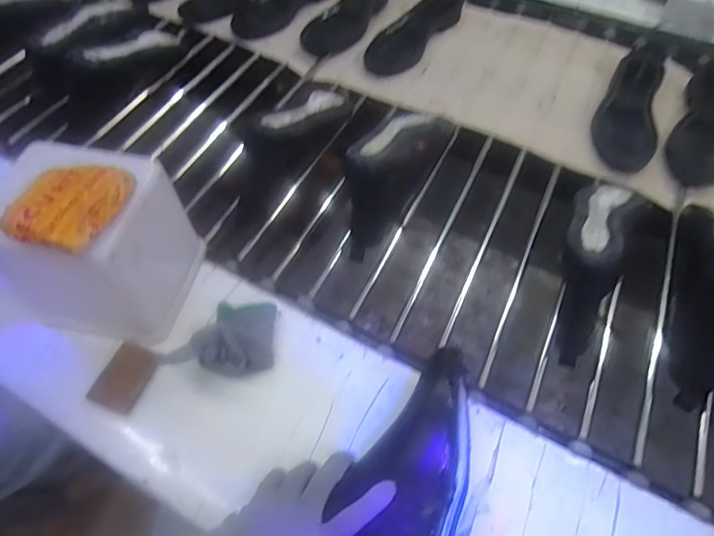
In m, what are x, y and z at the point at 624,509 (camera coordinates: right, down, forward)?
(0.251, 0.227, 0.470)

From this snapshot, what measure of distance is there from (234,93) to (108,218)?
0.503 m

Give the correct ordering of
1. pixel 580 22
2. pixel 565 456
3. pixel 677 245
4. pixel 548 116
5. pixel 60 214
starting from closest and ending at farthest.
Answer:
pixel 60 214 < pixel 565 456 < pixel 677 245 < pixel 548 116 < pixel 580 22

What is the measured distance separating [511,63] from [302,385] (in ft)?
2.352

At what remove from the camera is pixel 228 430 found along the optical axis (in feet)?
1.660

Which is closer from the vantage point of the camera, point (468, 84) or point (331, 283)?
point (331, 283)

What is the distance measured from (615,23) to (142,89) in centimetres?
90.2

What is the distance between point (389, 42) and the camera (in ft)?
3.005

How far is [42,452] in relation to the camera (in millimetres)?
660

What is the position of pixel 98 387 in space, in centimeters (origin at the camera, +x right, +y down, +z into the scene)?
(-27.8, 12.8, 52.9)

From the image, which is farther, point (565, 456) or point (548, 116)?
point (548, 116)

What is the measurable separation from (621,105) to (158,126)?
797 millimetres

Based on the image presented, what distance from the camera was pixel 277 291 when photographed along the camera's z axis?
2.086 feet

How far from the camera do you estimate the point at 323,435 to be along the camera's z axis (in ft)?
1.664

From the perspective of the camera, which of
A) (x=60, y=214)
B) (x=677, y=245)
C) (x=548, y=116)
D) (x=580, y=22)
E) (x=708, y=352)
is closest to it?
(x=60, y=214)

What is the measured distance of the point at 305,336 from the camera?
0.559 metres

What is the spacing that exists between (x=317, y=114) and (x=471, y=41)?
16.94 inches

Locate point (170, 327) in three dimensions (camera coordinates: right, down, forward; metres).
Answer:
(-0.217, 0.069, 0.567)

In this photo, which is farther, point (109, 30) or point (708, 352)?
point (109, 30)

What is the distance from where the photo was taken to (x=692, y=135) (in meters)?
0.781

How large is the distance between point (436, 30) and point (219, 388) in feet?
2.562

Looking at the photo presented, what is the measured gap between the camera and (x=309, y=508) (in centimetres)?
40.7

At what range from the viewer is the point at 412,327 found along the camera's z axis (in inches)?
30.98
